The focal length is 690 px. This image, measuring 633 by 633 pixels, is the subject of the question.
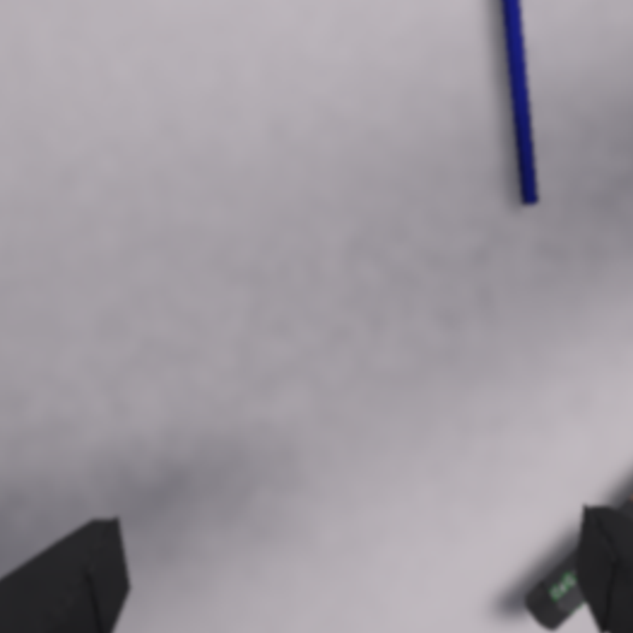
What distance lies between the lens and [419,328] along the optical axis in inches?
7.75

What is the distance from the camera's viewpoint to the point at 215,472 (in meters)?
0.21

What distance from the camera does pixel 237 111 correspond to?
7.01 inches

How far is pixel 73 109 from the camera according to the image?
0.18 meters

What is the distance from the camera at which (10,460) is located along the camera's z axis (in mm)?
211

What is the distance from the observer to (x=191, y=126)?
0.589 feet

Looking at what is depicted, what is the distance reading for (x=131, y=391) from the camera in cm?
20.4

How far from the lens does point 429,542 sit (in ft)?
0.72
